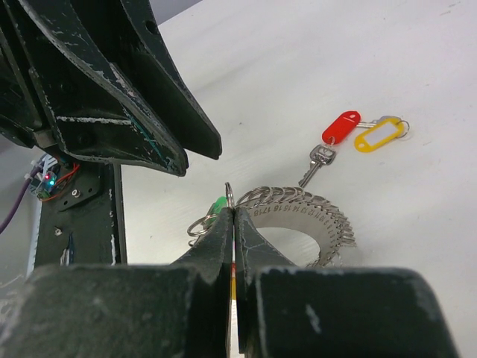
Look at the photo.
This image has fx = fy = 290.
Prompt: Tell me the width of the red-tagged key at 340,129 in the real world.
Response: 2.2 cm

Prompt: So how far is the yellow-tagged key at 379,136 from the red-tagged key at 340,129?
Response: 3.8 cm

